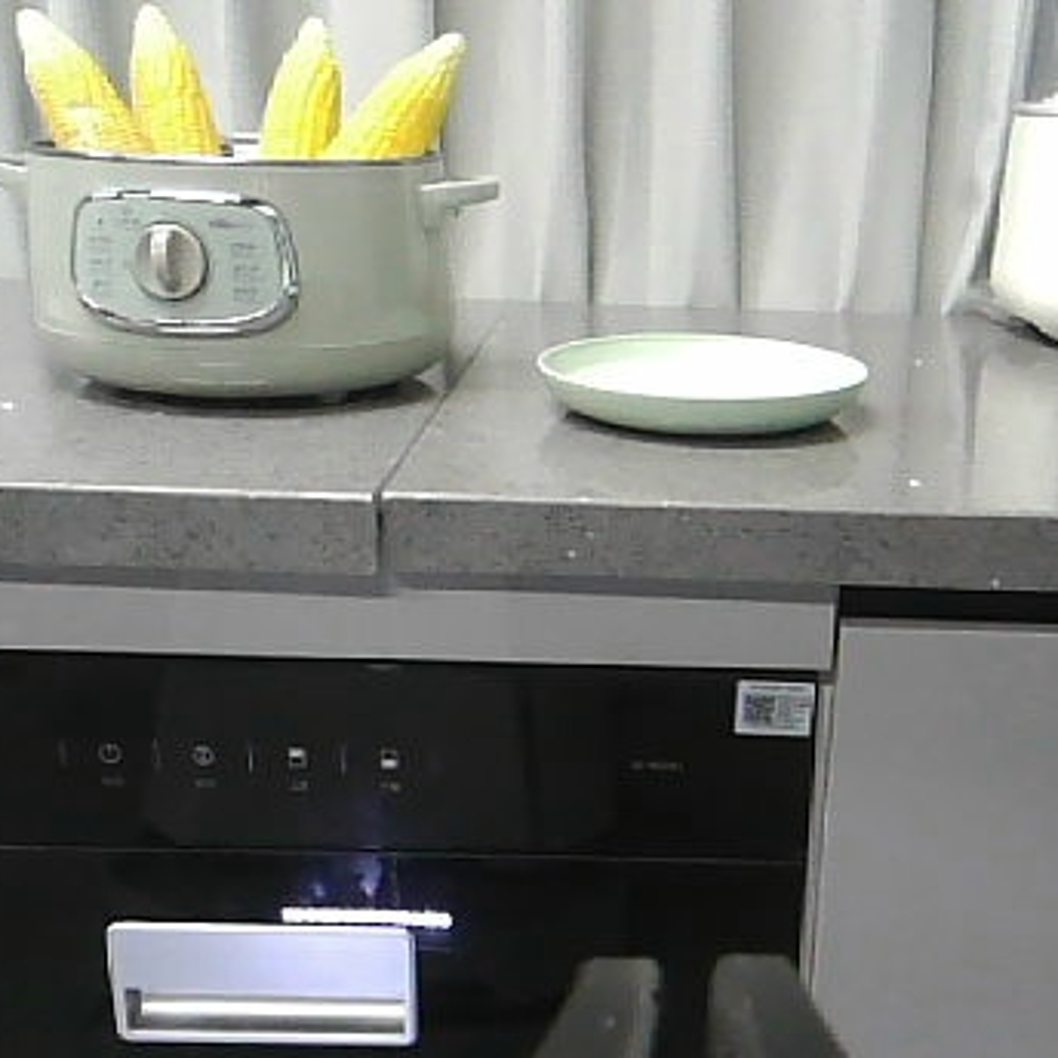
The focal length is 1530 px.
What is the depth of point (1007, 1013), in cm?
85.5
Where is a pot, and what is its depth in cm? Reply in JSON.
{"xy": [232, 275], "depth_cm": 82.1}
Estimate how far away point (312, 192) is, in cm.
83.0
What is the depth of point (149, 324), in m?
0.828
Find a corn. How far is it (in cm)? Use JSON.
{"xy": [395, 124], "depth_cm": 90.3}
